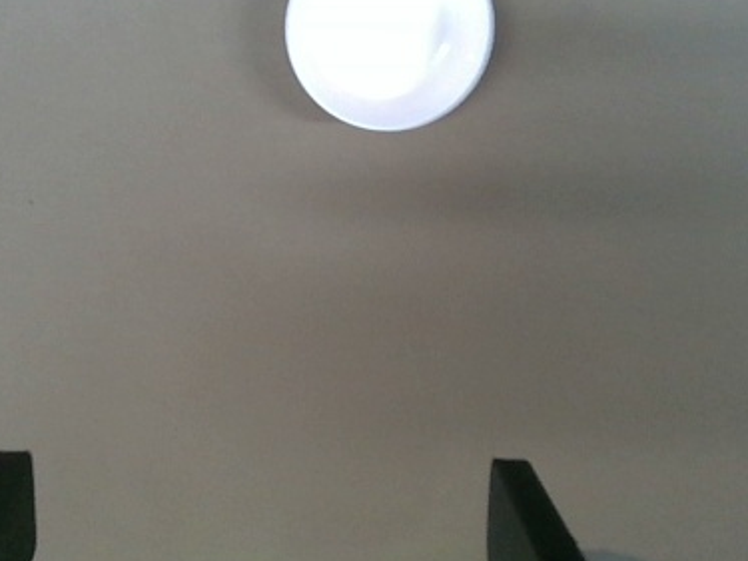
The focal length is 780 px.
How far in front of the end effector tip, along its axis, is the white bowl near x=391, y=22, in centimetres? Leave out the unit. 33.7
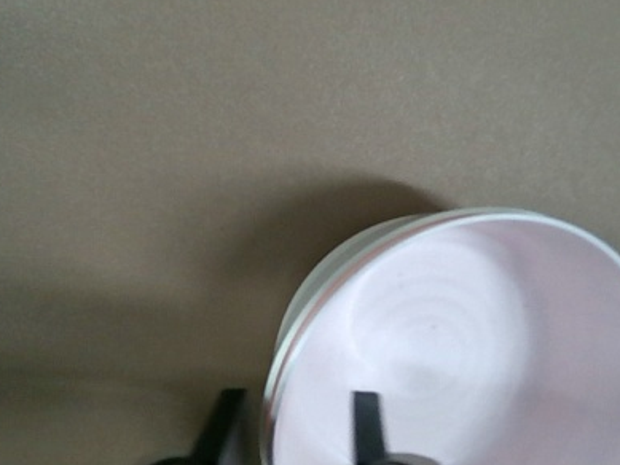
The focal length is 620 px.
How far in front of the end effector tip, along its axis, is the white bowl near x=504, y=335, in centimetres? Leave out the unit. 4.1
